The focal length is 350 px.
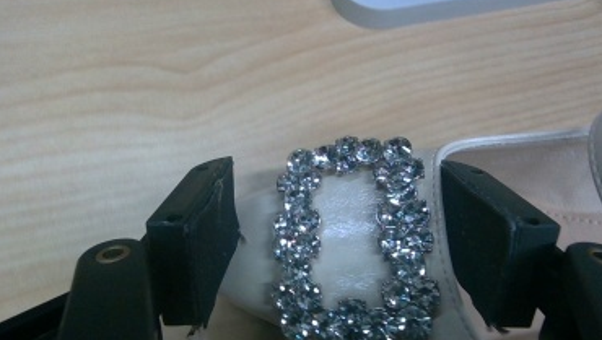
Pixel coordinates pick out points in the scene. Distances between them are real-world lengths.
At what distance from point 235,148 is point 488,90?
12.0 centimetres

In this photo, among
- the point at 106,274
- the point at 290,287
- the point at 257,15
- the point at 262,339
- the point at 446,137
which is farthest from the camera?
the point at 257,15

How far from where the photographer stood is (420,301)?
0.09 meters

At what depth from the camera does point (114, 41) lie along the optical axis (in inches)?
6.64

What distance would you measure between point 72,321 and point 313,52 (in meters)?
0.15

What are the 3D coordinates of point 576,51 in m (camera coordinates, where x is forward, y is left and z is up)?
(0.177, -0.140, 0.060)

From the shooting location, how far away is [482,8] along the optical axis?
187mm

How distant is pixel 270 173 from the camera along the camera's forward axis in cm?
14.4

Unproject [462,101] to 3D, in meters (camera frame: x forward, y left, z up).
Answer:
(0.162, -0.074, 0.031)

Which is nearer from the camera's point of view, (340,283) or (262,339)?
(340,283)

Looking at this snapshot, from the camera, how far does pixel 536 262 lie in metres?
0.07

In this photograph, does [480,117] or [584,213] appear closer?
[584,213]

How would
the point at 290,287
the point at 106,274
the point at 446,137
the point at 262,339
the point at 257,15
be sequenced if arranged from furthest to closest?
the point at 257,15
the point at 446,137
the point at 262,339
the point at 290,287
the point at 106,274

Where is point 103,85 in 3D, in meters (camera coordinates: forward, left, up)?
(0.158, 0.088, 0.038)

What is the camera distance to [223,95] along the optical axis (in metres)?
0.16

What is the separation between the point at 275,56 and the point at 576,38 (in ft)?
0.51

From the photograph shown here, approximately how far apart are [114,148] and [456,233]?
13.1 cm

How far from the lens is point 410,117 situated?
0.16 m

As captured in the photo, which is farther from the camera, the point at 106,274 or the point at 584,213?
the point at 584,213

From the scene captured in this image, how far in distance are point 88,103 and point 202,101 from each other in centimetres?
4.9

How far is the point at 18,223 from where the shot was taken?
131 millimetres

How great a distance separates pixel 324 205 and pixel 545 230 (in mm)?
52

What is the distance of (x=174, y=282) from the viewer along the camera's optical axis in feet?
0.24
